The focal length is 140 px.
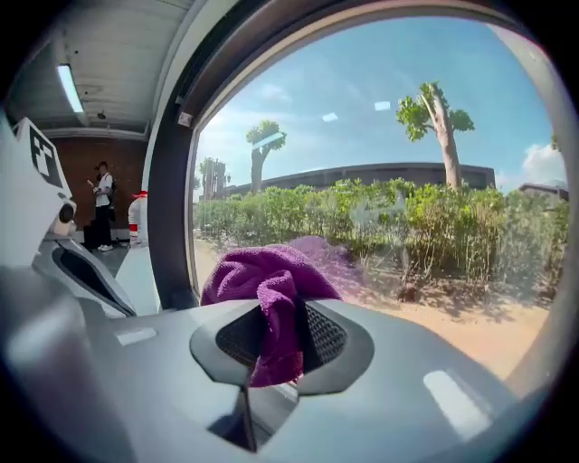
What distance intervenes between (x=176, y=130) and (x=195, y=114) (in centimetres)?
8.2

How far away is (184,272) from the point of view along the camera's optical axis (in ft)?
1.260

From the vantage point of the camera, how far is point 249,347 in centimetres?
7.1

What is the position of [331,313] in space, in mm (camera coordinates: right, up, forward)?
(26, -49, 69)

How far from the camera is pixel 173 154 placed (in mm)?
324

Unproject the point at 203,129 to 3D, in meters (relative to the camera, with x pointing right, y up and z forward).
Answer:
(-0.275, 0.322, 0.352)

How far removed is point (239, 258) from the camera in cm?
10.9

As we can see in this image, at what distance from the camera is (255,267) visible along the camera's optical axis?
0.347 ft

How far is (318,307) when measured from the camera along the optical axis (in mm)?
77

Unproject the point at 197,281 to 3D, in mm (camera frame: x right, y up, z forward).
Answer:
(-316, -193, 417)

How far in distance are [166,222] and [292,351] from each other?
1.522ft

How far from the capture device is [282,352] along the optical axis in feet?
0.266

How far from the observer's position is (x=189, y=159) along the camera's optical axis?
1.200 feet

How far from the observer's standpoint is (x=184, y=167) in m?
0.359

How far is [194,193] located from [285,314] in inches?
18.87
